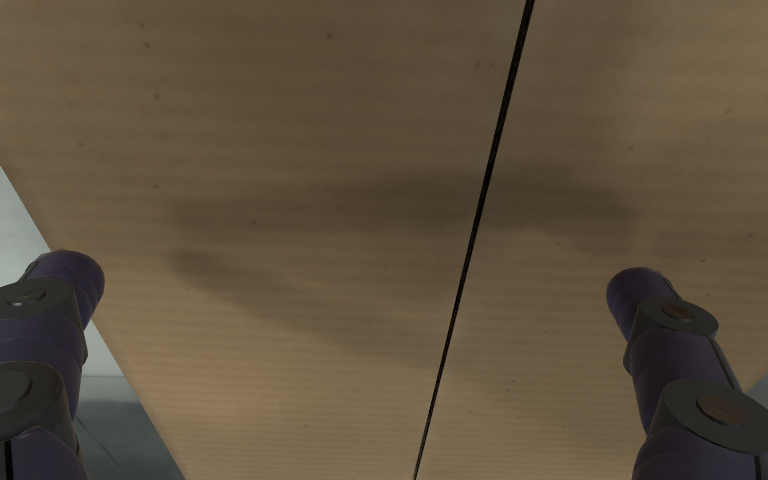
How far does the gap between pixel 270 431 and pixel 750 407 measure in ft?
0.726

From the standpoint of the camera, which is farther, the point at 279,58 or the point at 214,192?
the point at 214,192

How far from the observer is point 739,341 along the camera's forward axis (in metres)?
0.197

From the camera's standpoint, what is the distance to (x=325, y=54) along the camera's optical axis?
119 millimetres

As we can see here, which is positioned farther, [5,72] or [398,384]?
[398,384]

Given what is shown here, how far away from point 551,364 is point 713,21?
14.0 centimetres

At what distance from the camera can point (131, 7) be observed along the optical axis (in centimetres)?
11.2

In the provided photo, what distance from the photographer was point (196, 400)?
0.777 ft

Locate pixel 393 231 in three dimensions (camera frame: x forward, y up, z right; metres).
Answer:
(0.158, 0.003, 0.003)

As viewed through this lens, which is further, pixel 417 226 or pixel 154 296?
pixel 154 296

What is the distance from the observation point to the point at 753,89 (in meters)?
0.123

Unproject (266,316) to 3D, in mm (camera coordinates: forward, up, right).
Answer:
(190, -29, -44)

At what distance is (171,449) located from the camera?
0.909ft

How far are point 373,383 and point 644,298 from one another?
13.0cm

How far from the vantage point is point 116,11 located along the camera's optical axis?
113 millimetres

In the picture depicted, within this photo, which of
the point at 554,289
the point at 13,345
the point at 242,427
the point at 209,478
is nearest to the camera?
the point at 13,345

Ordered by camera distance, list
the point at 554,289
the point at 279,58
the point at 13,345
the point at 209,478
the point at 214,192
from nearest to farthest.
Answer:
1. the point at 13,345
2. the point at 279,58
3. the point at 214,192
4. the point at 554,289
5. the point at 209,478

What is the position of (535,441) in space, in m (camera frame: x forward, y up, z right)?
(0.262, -0.104, 0.078)

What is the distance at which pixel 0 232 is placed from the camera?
0.491m

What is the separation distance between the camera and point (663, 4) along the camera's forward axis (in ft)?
0.360

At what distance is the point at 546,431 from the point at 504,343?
0.084 m

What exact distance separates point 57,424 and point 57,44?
0.088m

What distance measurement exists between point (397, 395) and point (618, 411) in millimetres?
105
